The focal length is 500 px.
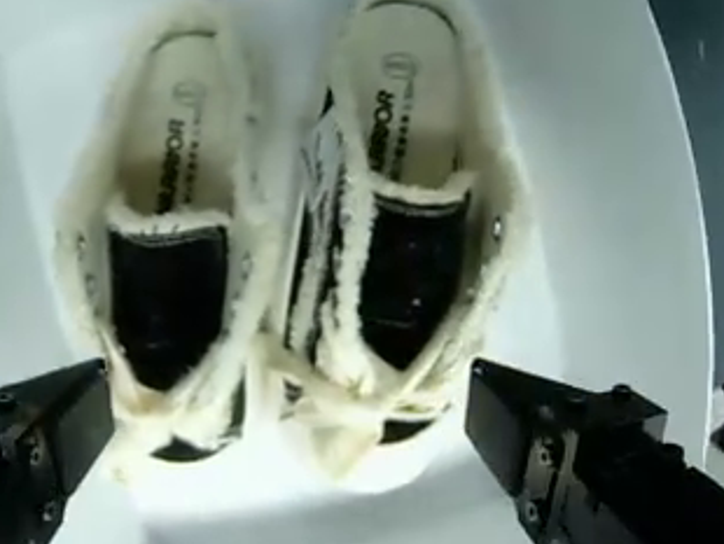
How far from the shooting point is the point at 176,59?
0.702 ft

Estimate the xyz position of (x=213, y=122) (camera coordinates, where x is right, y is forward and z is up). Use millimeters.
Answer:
(-71, 223, 72)

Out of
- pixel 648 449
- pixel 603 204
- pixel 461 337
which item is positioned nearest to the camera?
pixel 648 449

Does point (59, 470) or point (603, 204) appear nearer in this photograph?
point (59, 470)

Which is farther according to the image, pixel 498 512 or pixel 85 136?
pixel 498 512

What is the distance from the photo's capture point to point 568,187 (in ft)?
0.810

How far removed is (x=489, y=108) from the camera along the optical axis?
0.213m

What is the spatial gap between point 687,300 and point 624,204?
2.14 inches

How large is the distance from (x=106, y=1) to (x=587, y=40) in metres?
0.246

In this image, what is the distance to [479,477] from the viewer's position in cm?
30.2

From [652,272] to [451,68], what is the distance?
0.136 m

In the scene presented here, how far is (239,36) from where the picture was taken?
9.49 inches

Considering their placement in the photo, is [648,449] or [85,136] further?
[85,136]

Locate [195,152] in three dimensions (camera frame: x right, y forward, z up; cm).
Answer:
(-8.1, 22.5, 5.7)

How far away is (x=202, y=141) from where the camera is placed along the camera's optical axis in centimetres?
22.4

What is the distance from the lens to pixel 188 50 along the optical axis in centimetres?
21.4

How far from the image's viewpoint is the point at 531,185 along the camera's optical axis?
277mm

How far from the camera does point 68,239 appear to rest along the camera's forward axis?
0.165 metres

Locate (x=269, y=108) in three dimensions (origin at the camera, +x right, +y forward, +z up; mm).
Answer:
(-48, 250, 87)

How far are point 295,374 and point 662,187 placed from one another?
171mm

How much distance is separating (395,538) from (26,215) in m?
0.301

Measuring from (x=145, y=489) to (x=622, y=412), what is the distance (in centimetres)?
29.3

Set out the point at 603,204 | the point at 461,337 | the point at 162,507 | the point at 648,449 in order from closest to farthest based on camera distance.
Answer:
the point at 648,449
the point at 461,337
the point at 603,204
the point at 162,507
